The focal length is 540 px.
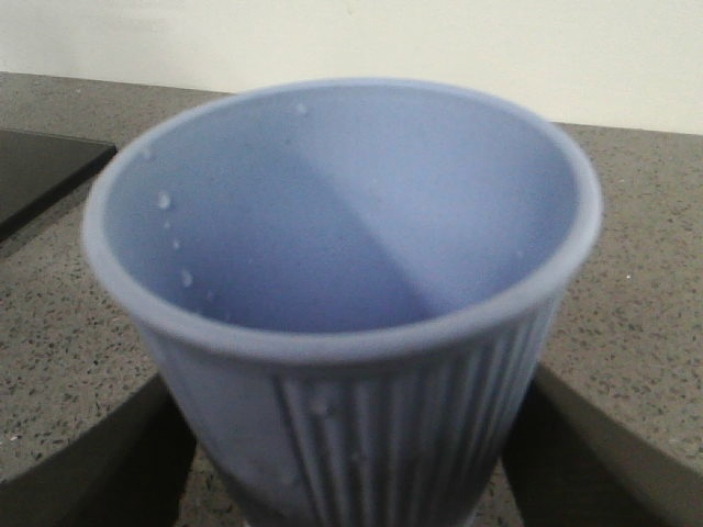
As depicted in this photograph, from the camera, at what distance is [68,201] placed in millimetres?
293

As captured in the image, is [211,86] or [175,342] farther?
[211,86]

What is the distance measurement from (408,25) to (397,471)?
30.9 centimetres

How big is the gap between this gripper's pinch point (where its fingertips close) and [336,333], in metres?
0.026

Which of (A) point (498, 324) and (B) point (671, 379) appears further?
(B) point (671, 379)

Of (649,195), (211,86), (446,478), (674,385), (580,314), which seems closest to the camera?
(446,478)

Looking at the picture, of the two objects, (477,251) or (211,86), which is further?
(211,86)

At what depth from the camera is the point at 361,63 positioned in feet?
1.170

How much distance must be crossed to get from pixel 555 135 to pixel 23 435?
18.4 cm

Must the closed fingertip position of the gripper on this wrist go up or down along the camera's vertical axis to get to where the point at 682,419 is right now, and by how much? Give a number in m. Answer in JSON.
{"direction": "down", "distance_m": 0.021}

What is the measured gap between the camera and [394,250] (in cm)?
13.0

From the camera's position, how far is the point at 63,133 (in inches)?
14.17

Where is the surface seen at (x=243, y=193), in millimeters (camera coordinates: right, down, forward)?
(-25, -13, 122)

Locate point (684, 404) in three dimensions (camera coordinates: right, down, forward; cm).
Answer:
(10.7, 4.9, 17.6)

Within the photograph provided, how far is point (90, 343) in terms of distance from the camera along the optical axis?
0.209m

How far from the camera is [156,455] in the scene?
8.9 cm

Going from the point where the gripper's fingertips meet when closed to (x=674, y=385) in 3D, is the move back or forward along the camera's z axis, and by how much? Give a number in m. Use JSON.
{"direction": "forward", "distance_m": 0.065}

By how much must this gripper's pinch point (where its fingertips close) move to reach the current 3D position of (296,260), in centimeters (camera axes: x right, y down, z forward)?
(-1.5, -3.0, 1.6)

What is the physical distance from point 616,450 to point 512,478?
3.7cm

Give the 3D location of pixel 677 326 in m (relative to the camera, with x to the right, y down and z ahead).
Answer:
(0.120, 0.028, 0.203)

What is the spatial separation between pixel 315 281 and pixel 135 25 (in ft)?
1.137

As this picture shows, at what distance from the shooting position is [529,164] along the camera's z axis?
9.8 centimetres

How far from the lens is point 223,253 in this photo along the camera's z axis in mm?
122

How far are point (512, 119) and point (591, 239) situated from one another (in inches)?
1.36

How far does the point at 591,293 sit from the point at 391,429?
0.176m

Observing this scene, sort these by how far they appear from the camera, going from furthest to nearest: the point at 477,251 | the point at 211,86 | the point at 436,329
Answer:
the point at 211,86 > the point at 477,251 > the point at 436,329

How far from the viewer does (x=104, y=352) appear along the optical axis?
20.5cm
